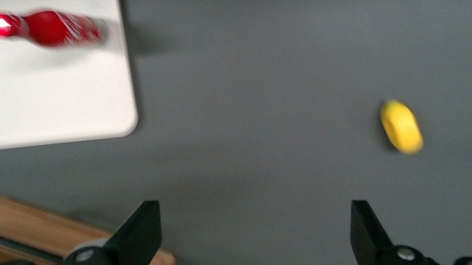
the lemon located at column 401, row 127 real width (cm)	5.3
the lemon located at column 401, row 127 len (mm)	89
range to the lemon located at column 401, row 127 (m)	0.489
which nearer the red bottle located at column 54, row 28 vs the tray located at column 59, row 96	red bottle
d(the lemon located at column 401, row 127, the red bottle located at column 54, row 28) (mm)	492
